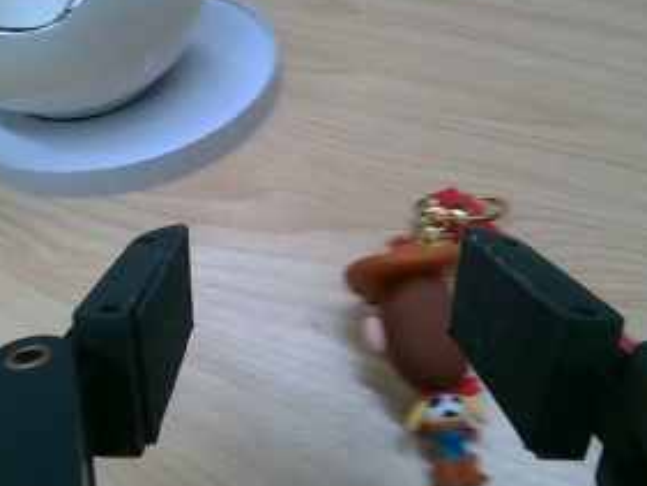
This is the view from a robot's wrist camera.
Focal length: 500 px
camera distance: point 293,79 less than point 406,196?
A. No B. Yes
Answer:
A
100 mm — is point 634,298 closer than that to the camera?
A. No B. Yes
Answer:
A
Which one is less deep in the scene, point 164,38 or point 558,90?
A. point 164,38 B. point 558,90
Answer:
A
